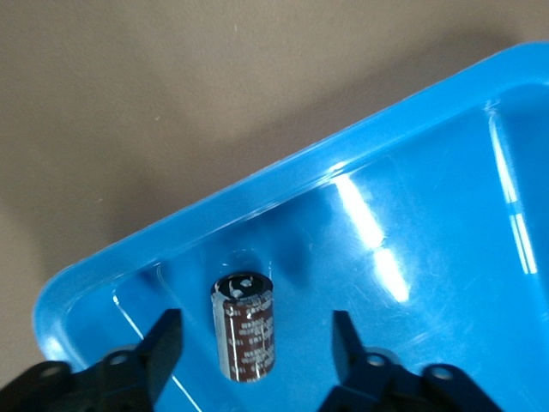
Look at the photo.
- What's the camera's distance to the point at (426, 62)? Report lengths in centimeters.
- Roughly 15.0cm.
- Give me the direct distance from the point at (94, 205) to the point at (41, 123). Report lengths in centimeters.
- Roughly 4.3cm.
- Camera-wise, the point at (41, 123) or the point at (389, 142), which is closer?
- The point at (389, 142).
